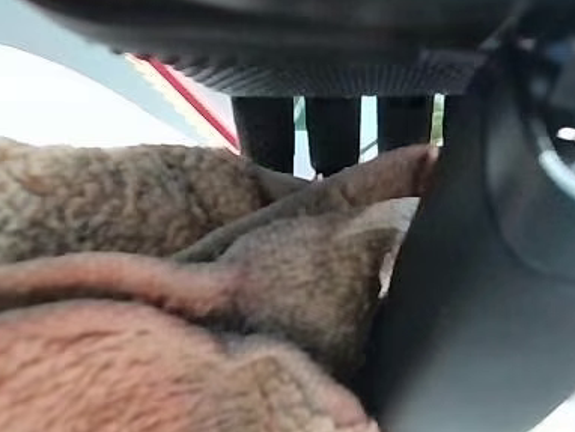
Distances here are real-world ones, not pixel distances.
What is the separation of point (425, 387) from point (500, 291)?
2.6 cm

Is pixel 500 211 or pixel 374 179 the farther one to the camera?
pixel 374 179

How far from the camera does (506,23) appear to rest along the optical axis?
0.168ft

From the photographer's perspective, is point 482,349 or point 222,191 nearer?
point 482,349

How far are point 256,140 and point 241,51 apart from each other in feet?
0.214

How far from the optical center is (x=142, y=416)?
84mm

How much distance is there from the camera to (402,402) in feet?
0.260

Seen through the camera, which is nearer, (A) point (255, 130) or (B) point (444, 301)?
(B) point (444, 301)

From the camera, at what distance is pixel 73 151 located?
0.093 m

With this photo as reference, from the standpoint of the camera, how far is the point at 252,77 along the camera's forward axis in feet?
0.247

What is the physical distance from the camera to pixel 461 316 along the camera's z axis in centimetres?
6.4

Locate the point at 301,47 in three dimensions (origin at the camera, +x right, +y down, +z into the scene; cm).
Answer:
(0.2, -2.3, 6.2)

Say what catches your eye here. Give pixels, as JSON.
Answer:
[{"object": "brown fleecy cloth", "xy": [100, 337]}]

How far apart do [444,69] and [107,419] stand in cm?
7.8

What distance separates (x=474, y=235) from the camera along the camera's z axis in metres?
0.058

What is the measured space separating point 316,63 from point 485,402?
62 mm

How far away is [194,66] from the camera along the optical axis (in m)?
0.072

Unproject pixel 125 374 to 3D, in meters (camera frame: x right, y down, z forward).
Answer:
(-0.026, 0.026, 0.084)
